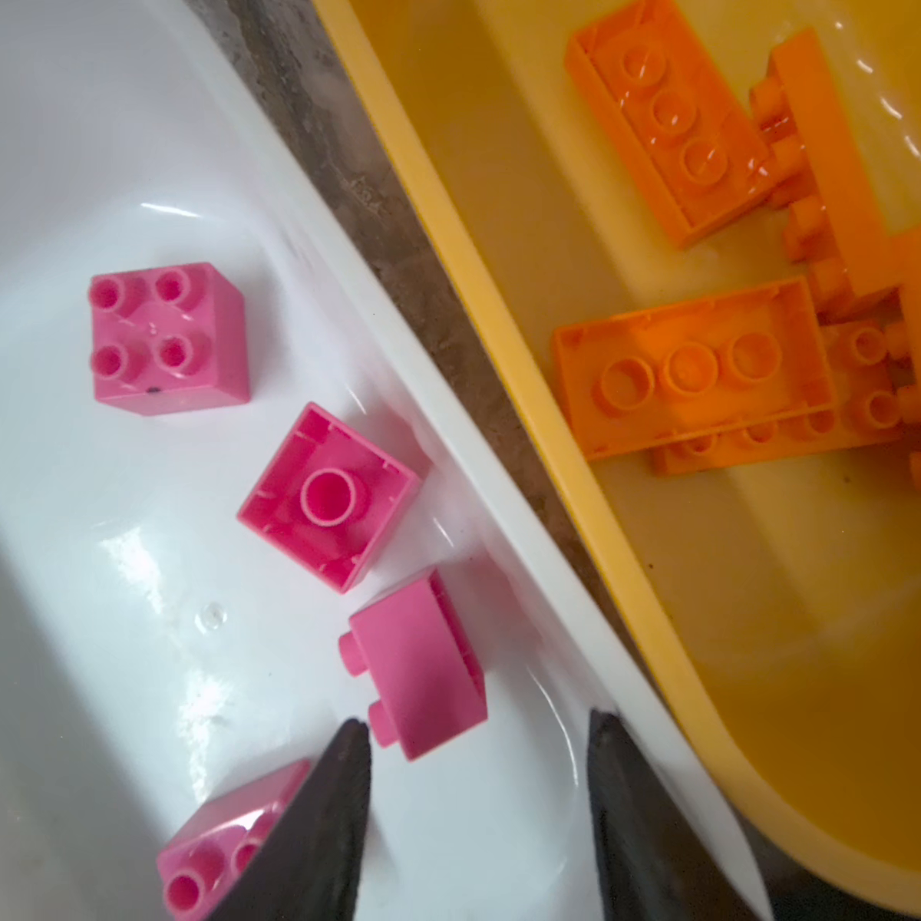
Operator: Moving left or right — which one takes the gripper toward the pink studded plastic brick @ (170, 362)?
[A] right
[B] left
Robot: [B] left
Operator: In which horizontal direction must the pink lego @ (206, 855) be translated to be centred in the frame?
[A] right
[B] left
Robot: [A] right
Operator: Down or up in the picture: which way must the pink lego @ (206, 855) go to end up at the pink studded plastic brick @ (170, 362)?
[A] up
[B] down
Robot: [A] up
